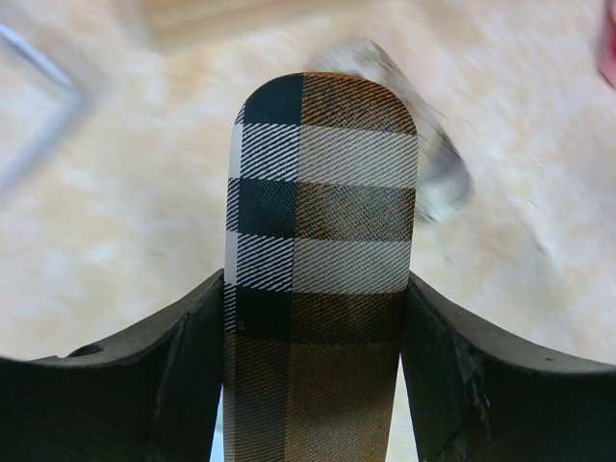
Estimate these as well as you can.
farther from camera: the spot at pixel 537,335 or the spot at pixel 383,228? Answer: the spot at pixel 537,335
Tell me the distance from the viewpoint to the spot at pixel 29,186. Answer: 26.6 centimeters
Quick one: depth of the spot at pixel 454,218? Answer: 31.3 centimeters
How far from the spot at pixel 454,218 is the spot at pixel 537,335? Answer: 12.0 centimeters
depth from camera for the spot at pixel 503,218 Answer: 32.0 centimeters
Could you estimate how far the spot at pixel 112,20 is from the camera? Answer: 29.1 centimeters
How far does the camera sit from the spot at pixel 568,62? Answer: 35.1 centimeters
